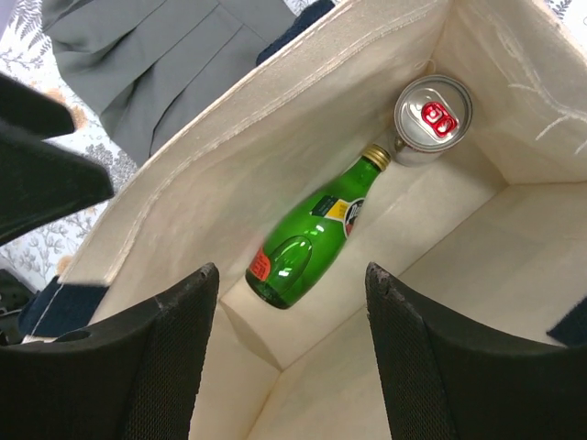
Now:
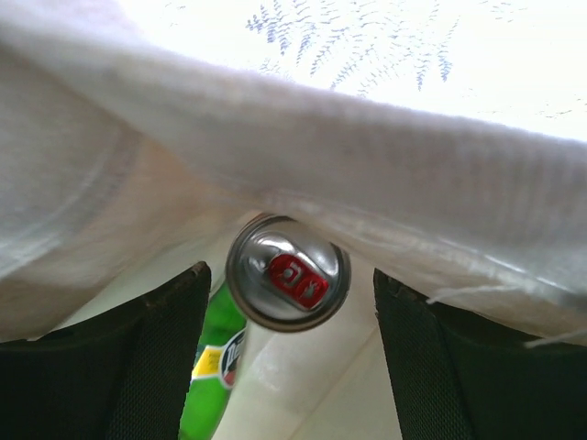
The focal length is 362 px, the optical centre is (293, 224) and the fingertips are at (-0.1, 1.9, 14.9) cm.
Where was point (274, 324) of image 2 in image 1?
[418, 147]
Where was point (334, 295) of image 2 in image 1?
[458, 133]
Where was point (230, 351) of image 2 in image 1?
[353, 208]
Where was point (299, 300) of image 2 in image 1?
[436, 131]
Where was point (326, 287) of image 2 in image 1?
[454, 125]
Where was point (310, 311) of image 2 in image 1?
[441, 140]
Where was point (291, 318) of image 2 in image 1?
[429, 144]
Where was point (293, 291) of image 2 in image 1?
[434, 125]
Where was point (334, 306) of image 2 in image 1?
[456, 139]
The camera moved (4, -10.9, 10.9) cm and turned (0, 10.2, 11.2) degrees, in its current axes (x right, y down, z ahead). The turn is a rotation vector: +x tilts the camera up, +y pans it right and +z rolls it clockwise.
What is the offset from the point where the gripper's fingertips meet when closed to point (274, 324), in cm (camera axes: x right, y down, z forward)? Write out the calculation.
Match in image 1: (418, 147)
Lens distortion: small
With the camera's turn undone = (418, 147) rotated by (0, -10.2, -11.2) degrees = (333, 134)
Shift in y = 134 - 324 = -190 px
Pixels from centre = 134 - 224 = -90 px
Depth = (focal length * move down - pixels from centre * move ahead) / shift = (362 * (-10.9) - (-90) * 10.9) / (-190) = (-3945.8 - (-981)) / (-190) = -2964.8 / (-190) = 15.6 cm
Right of the camera = (x - centre x) * depth / focal length = (274 - 293) * 15.6 / 362 = -0.8 cm
Down from the camera = (y - centre y) * depth / focal length = (324 - 224) * 15.6 / 362 = 4.3 cm
Offset = (right, down, depth) - fingertips = (-0.8, 4.3, 15.6) - (-0.1, 1.9, 14.9) = (-0.7, 2.4, 0.7) cm
If I closed now, would that point be between the fingertips? no
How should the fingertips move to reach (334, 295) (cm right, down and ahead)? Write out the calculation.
Match in image 1: (458, 133)
Lens distortion: small
With the camera's turn undone = (458, 133) rotated by (0, -10.2, -11.2) degrees = (367, 116)
Shift in y = 116 - 295 = -179 px
Pixels from centre = 116 - 224 = -108 px
Depth = (focal length * move down - pixels from centre * move ahead) / shift = (362 * (-10.9) - (-108) * 10.9) / (-179) = (-3945.8 - (-1177.2)) / (-179) = -2768.6 / (-179) = 15.5 cm
Right of the camera = (x - centre x) * depth / focal length = (334 - 293) * 15.5 / 362 = 1.8 cm
Down from the camera = (y - centre y) * depth / focal length = (295 - 224) * 15.5 / 362 = 3.0 cm
Offset = (right, down, depth) - fingertips = (1.8, 3.0, 15.5) - (-0.1, 1.9, 14.9) = (1.9, 1.1, 0.6) cm
If I closed now, would that point be between the fingertips? maybe
